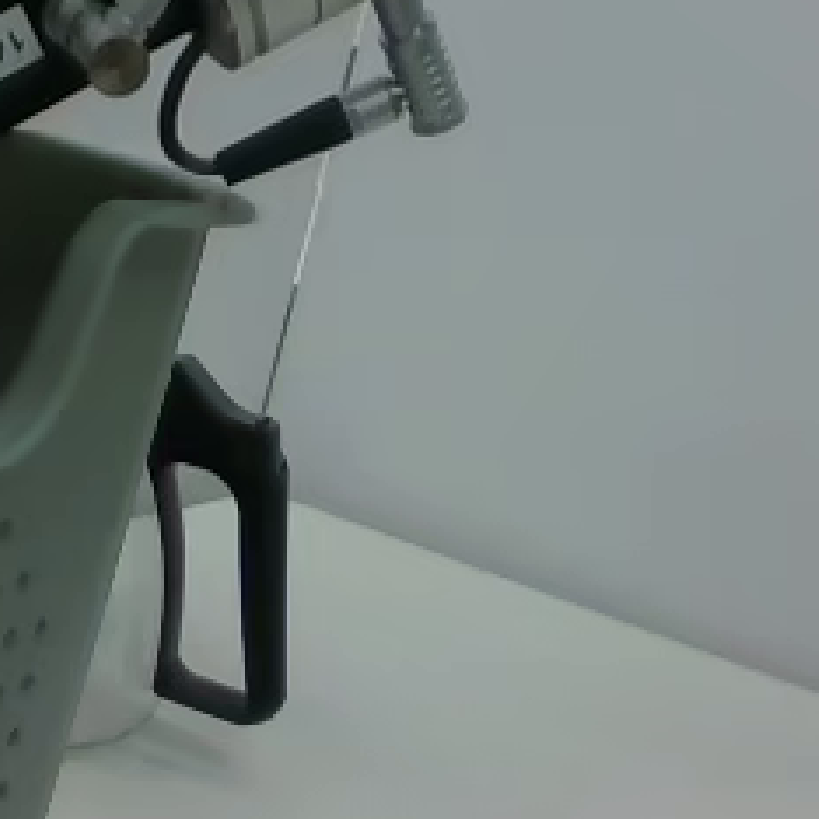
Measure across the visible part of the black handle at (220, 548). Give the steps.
Real size ≈ 10.1 cm
Edge pixels: (220, 390), (220, 719)
Size in pixels = 719 - 390 = 329 px
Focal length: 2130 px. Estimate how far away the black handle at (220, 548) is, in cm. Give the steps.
Depth = focal length × real size / size in pixels = 2130 × 10.1 / 329 = 65.4 cm
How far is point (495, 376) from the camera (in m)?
0.98
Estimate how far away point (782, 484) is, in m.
0.92
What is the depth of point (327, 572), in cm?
91.0
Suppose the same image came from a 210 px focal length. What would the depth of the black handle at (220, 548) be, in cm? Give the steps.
Depth = focal length × real size / size in pixels = 210 × 10.1 / 329 = 6.4 cm
